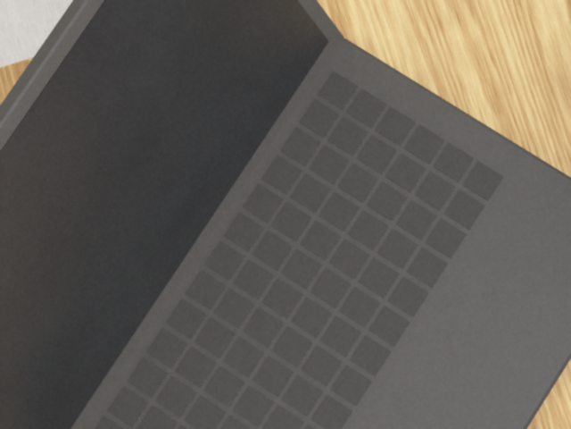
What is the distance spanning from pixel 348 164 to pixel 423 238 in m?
0.058

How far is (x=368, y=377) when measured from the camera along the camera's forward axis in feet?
2.430

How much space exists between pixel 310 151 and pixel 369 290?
84mm

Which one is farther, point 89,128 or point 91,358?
point 91,358

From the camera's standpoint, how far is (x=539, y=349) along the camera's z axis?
73.8 centimetres

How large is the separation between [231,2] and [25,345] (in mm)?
198

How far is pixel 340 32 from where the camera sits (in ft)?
2.521

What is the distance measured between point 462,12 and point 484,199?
11.1 centimetres

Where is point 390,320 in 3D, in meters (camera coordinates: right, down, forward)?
(0.057, 0.057, 0.744)

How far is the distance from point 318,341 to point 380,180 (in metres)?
0.095

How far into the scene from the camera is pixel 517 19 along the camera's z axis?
0.780m

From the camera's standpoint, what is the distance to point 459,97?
77.5 cm

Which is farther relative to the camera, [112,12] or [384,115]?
[384,115]

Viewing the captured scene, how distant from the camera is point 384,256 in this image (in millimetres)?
750

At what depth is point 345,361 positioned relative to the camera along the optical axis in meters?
0.743

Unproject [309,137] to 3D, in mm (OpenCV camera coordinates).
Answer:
(13, -43, 763)

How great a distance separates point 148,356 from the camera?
749 mm

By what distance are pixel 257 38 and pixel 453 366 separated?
20.4 centimetres

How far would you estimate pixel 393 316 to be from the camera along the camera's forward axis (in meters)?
0.744

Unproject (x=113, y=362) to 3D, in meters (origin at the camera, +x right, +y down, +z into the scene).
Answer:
(-0.093, 0.080, 0.740)
